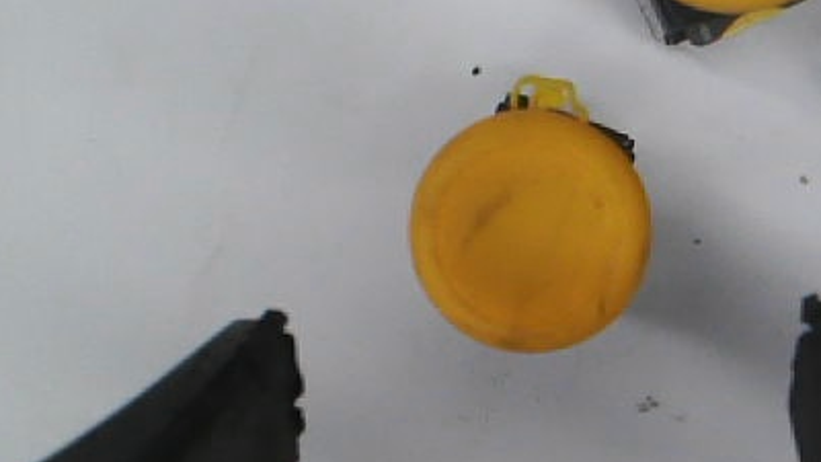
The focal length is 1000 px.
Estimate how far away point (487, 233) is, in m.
0.156
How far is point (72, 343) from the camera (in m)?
0.237
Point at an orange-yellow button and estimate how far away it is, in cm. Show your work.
Location: (532, 204)
Endpoints: (530, 109), (530, 350)
Size in pixels = 350 - 109 = 241 px
Actual size ≈ 3.8 cm
Depth = focal length × actual size / size in pixels = 1000 × 3.8 / 241 = 15.8 cm
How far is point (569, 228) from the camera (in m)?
0.156
